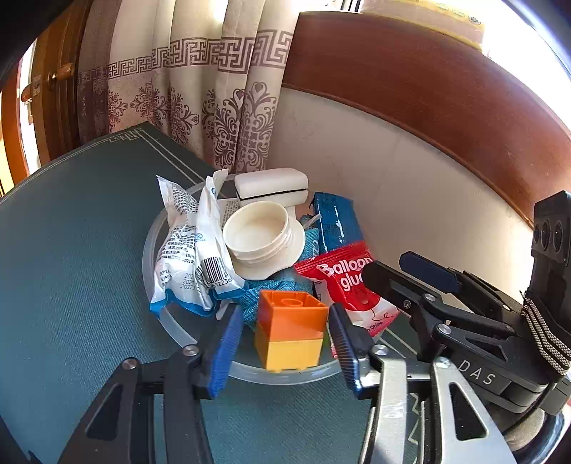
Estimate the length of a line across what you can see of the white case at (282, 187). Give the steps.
Actual size ≈ 6.3 cm
Opposite edges: (235, 187), (308, 187)
Size in the image = 308 − 235 = 73 px
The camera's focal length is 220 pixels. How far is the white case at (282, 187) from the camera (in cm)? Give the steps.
Distance = focal length × actual size ÷ size in the image = 220 × 6.3 ÷ 73 = 19.0 cm
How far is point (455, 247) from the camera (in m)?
0.184
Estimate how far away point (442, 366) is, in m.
0.061
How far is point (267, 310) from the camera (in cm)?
11.3
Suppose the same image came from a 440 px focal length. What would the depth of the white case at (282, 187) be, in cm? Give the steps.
Distance = focal length × actual size ÷ size in the image = 440 × 6.3 ÷ 73 = 38.0 cm
